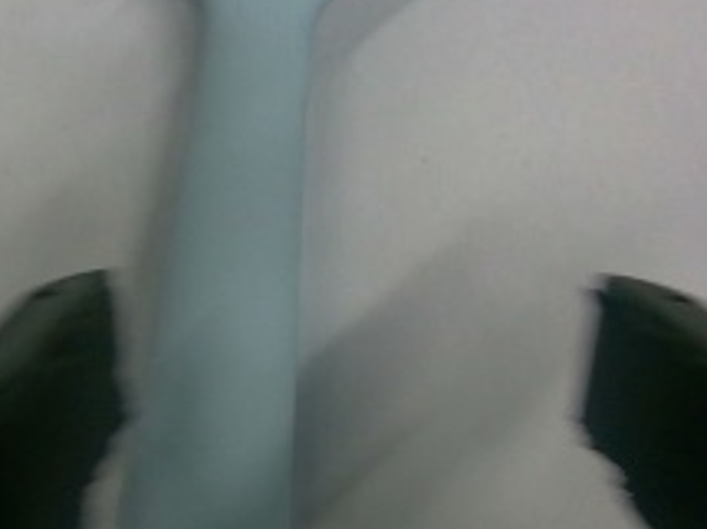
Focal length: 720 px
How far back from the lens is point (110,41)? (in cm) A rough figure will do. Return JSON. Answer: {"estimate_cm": 15}
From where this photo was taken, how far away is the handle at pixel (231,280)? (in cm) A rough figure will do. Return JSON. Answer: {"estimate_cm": 13}
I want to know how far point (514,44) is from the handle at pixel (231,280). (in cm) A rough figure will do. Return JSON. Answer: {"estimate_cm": 8}
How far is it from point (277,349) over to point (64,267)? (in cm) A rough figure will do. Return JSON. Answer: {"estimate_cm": 5}
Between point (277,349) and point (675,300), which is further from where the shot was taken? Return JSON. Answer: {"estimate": "point (277,349)"}
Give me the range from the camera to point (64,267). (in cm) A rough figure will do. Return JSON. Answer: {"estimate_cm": 14}
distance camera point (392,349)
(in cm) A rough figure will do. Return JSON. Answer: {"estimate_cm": 15}
